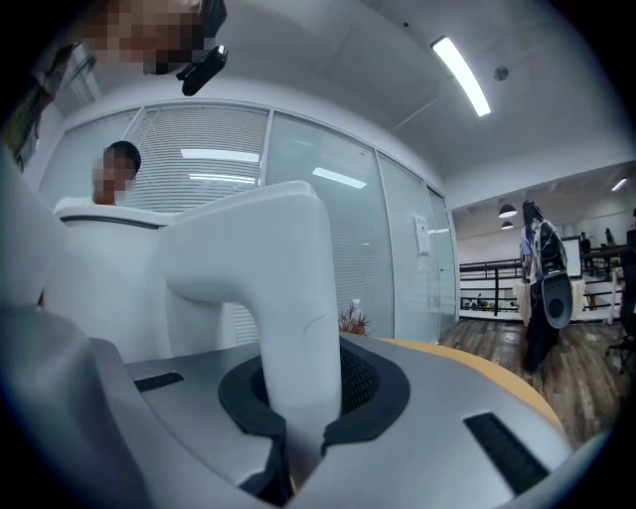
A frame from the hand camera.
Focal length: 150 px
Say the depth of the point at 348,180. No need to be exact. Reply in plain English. From the lens, the point at 348,180 is about 4 feet away.
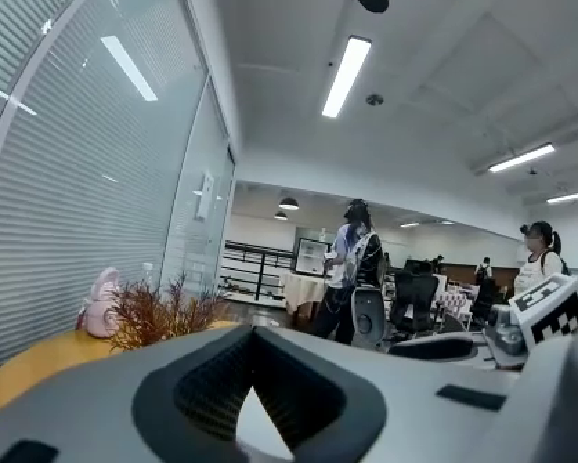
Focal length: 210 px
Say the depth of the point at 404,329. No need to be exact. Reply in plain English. From the lens, the point at 404,329 is about 7 feet away.
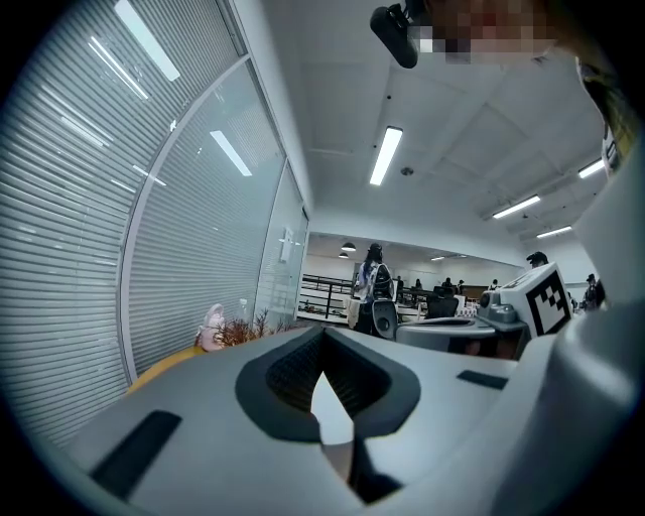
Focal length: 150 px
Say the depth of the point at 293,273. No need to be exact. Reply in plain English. From the lens, the point at 293,273 is about 9 feet away.
